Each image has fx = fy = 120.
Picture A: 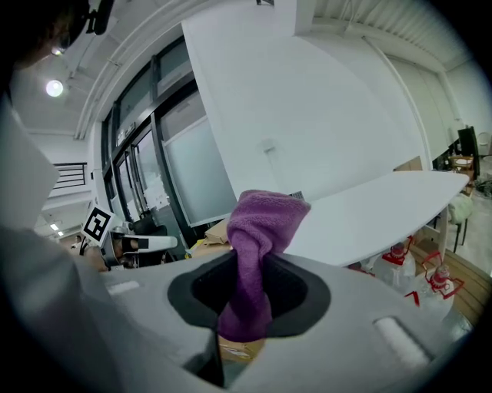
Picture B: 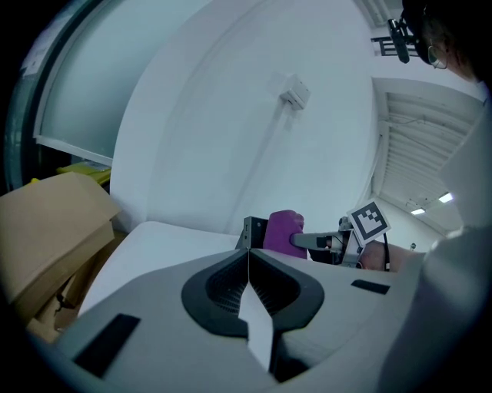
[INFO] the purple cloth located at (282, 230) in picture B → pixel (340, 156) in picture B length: 0.6 m.
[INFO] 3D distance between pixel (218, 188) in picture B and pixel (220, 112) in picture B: 0.2 m.
